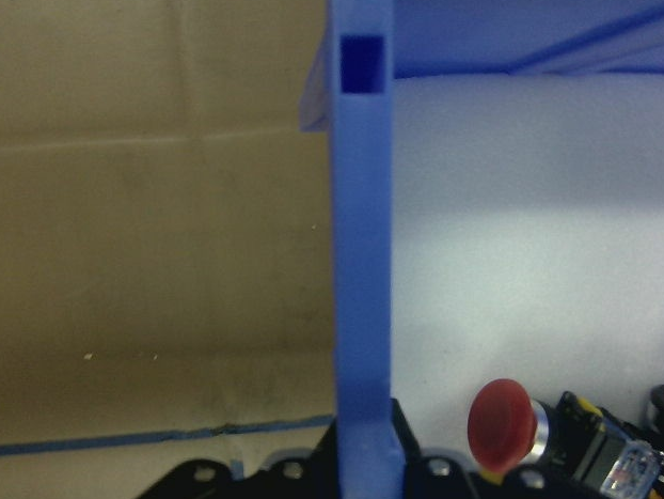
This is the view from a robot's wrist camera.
Find the depth of pixel column 480, row 123.
(A) 133 mm
(B) 231 mm
(C) 76 mm

(B)

Find the depth of pixel column 203, row 98.
(A) 657 mm
(B) 345 mm
(C) 95 mm
(D) 181 mm

(B)

Find the depth of pixel column 269, row 15.
(A) 201 mm
(B) 337 mm
(C) 72 mm
(D) 120 mm

(B)

Find the depth of pixel column 136, row 315.
(A) 373 mm
(B) 660 mm

(A)

Find the depth of pixel column 54, row 429.
(A) 729 mm
(B) 2592 mm
(C) 1374 mm
(D) 386 mm

(D)

Find the depth of pixel column 36, row 133.
(A) 82 mm
(B) 212 mm
(C) 131 mm
(D) 341 mm

(D)

what is distance between pixel column 36, row 133 and pixel column 520, row 152
(A) 314 mm
(B) 682 mm

(A)

